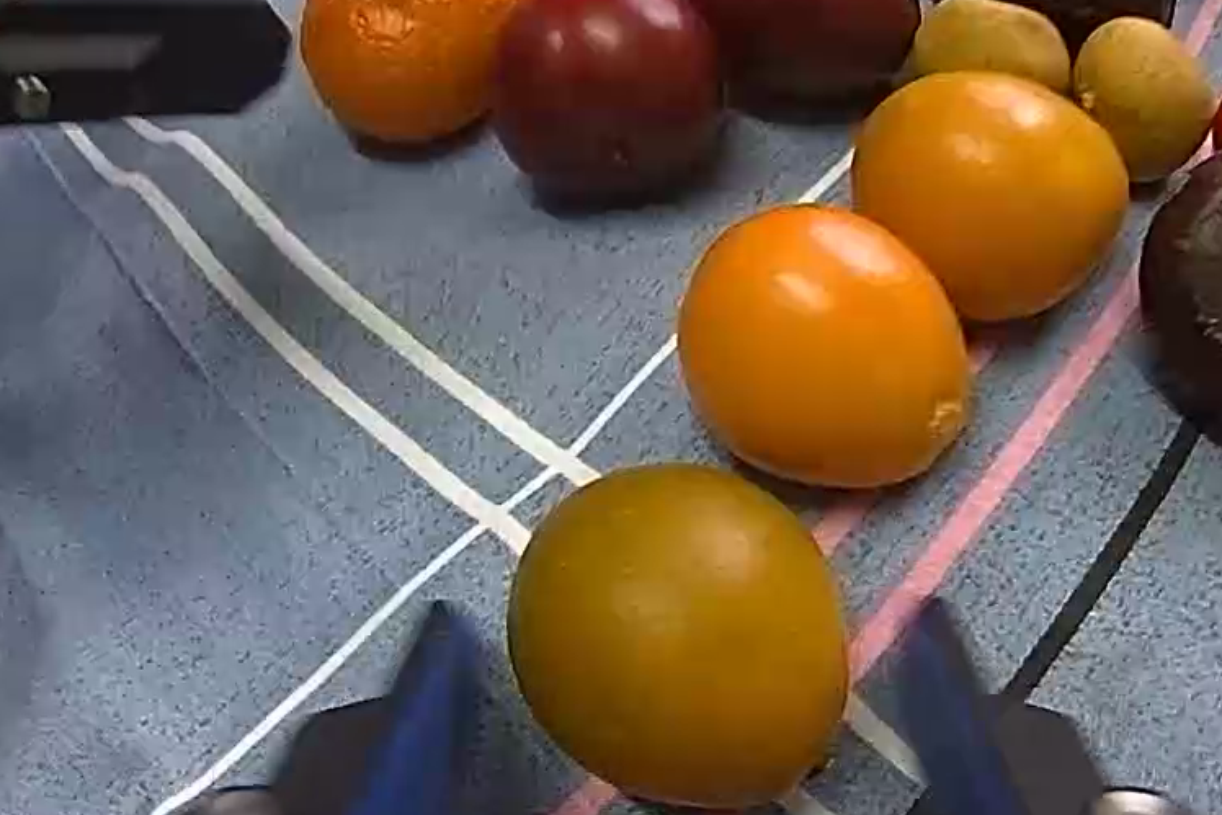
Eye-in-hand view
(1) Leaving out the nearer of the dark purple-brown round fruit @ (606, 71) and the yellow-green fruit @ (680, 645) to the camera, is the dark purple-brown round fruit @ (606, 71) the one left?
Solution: Yes.
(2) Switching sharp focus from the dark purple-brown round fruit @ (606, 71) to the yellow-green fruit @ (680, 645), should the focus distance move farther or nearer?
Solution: Nearer.
